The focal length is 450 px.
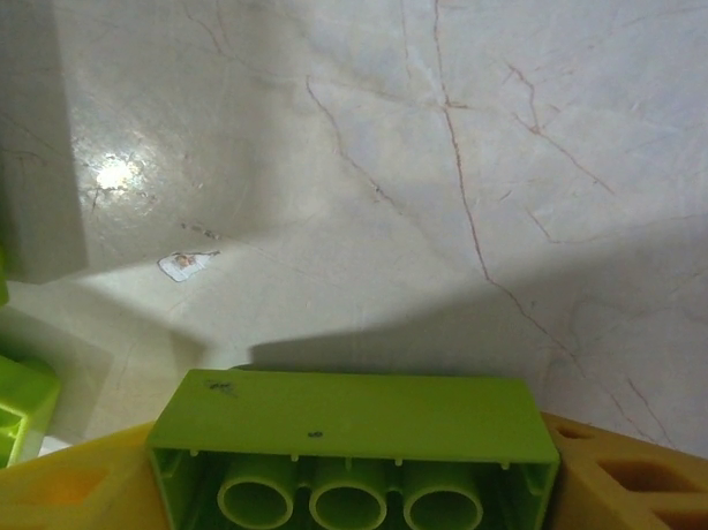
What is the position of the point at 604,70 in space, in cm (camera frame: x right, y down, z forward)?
(3.6, -2.8, 6.6)

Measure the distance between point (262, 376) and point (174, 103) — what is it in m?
0.05

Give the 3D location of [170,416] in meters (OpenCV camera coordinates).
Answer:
(-0.031, 0.025, 0.075)

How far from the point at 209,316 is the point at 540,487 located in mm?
65

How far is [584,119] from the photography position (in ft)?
0.23

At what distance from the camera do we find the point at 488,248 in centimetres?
7.8

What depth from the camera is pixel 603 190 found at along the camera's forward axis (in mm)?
73

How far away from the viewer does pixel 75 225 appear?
8.0 cm

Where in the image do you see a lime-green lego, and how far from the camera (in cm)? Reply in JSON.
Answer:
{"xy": [351, 417], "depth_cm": 7.5}

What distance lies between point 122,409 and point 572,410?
96 mm

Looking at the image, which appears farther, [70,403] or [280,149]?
[70,403]

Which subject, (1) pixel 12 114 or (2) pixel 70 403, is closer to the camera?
(1) pixel 12 114

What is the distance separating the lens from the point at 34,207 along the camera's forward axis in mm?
79

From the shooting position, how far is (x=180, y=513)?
0.255 feet

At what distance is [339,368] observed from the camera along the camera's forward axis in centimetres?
9.0

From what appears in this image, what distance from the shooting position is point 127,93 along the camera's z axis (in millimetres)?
71
